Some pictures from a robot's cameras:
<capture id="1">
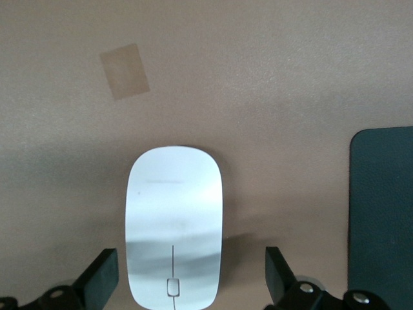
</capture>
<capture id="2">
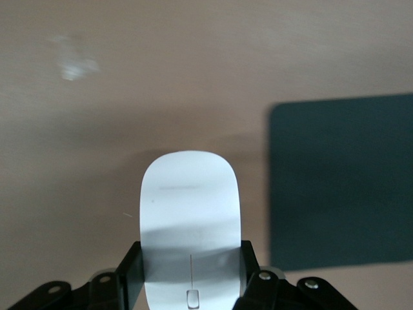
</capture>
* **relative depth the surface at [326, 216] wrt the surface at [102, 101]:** 3.2 cm
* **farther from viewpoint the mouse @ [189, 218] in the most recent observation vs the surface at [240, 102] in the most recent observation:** The surface at [240, 102] in the most recent observation
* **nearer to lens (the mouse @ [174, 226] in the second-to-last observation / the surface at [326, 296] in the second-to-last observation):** The surface at [326, 296] in the second-to-last observation
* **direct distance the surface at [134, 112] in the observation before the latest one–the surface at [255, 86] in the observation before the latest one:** 7.8 cm
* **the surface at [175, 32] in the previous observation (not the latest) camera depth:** 15.1 cm
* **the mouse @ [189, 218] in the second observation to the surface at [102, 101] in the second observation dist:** 11.7 cm
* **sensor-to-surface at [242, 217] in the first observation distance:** 16.9 cm
